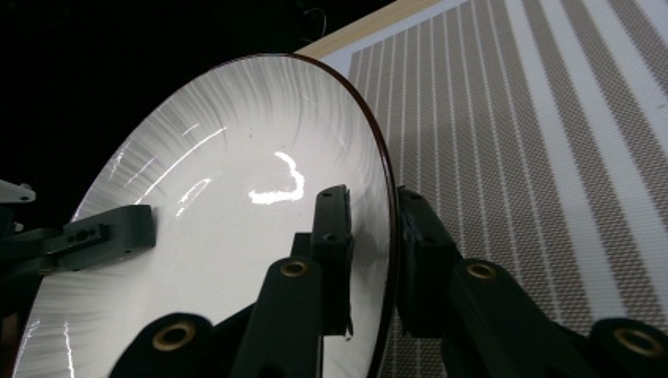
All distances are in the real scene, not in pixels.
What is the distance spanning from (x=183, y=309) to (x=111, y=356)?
0.125 feet

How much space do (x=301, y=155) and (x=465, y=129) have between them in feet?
0.454

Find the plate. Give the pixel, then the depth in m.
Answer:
(238,213), 0.159 m

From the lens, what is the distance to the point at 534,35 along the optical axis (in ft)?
0.811

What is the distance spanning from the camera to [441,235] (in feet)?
0.239

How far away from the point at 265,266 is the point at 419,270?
0.241ft

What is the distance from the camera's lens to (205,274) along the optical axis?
148 millimetres

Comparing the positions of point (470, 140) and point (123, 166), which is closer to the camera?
point (123, 166)

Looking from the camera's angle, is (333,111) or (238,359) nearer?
(238,359)

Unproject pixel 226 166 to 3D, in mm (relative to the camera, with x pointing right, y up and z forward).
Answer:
(-54, 11, 174)

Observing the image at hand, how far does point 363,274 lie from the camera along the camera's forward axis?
0.302 ft

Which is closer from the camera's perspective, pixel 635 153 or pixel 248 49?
pixel 635 153

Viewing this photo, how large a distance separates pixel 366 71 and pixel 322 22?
1444 millimetres

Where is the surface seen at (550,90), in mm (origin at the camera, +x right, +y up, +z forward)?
(137, 62, 214)

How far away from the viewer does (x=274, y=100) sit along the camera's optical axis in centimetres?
15.0

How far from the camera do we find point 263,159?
6.46 inches

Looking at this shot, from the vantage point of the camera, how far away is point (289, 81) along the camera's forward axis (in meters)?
0.137

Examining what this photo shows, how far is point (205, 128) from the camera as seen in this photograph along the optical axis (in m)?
0.176
